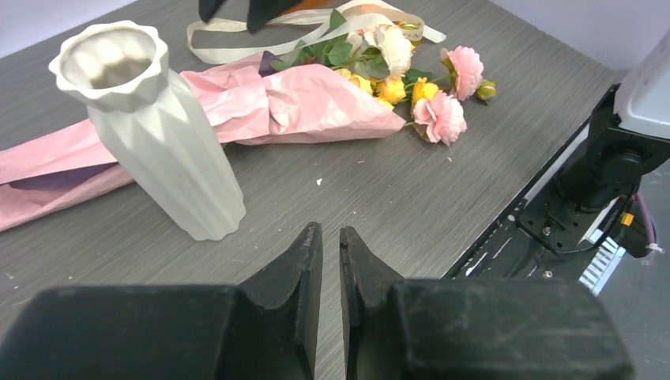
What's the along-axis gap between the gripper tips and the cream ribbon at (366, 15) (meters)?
0.383 m
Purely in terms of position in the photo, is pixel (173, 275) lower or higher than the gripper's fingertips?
lower
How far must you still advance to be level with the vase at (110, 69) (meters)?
0.141 m
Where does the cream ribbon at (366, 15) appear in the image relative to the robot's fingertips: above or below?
above
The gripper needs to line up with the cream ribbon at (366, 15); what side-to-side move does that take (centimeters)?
right: 4.4 cm
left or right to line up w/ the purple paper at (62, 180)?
left
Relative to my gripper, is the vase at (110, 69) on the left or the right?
left
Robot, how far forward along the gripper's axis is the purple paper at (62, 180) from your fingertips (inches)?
7.3 in
